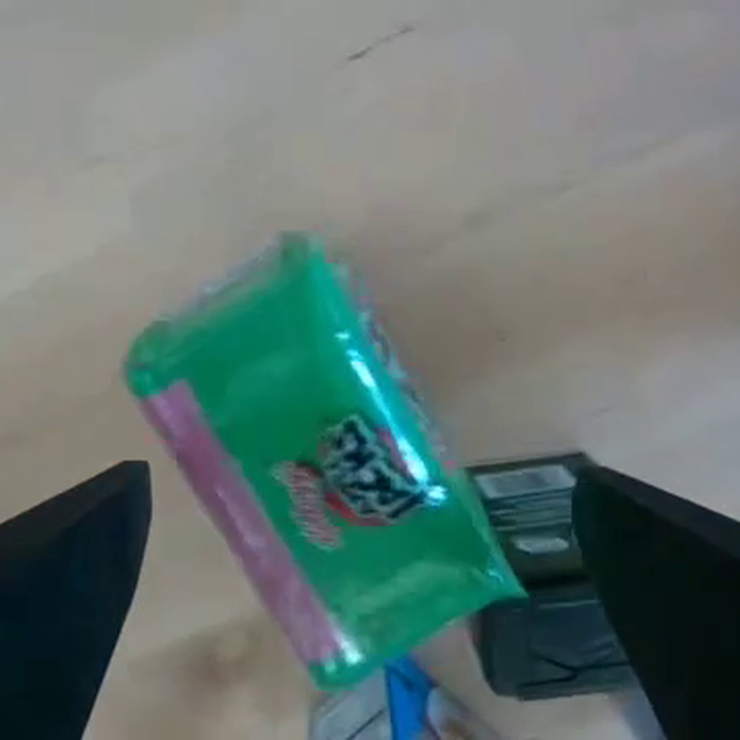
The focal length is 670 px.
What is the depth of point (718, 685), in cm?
7.4
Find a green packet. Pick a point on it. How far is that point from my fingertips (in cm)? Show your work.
Where the fingertips would meet: at (359, 493), depth: about 11.0 cm
Green packet: at (266, 379), depth: about 10.4 cm
Forward = object depth - fingertip depth = 10.4 - 11.0 = -0.6 cm
Right of the fingertips: about -1.5 cm
Down from the fingertips: about -1.9 cm
Distance = sqrt(forward^2 + right^2 + down^2) = sqrt((-0.6)^2 + (-1.5)^2 + (-1.9)^2) = 2.5 cm
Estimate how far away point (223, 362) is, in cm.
10.5
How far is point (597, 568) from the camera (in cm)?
9.9
